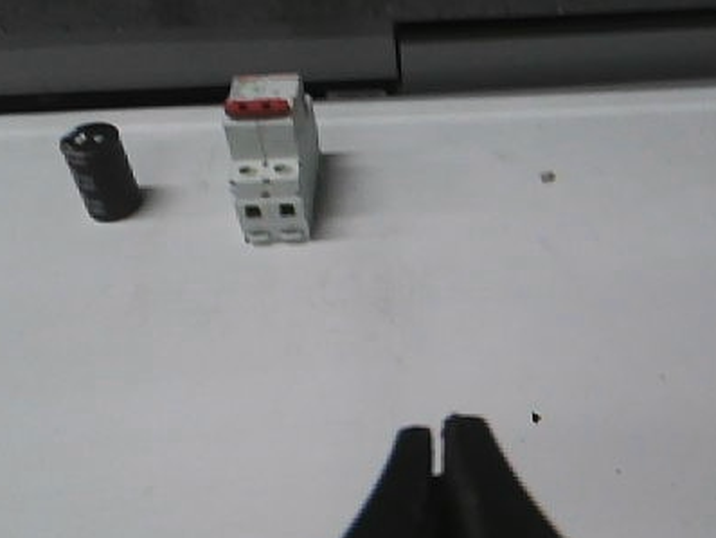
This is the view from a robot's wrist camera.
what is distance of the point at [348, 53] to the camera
0.556 metres
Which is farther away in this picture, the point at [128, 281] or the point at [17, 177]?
The point at [17, 177]
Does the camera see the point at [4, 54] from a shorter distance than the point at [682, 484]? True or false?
False
